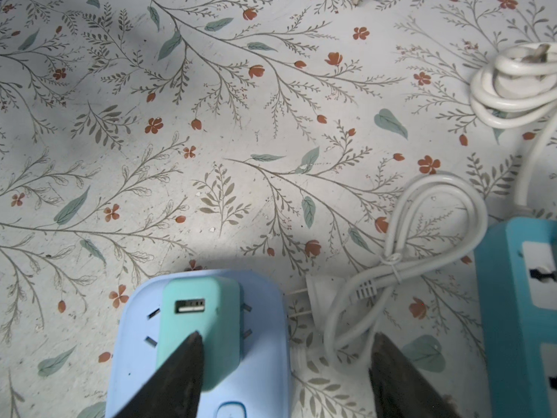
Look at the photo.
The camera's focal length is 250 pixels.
Assuming the camera doesn't move, which way should the light blue socket block at (519, 325) be pushed sideways so it sits in the horizontal centre of the image? -> left
Does the width of the outlet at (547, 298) fall short of 30 millimeters? True or false? -> true
State which way the outlet must move sideways for it to be horizontally centred in the photo. -> left
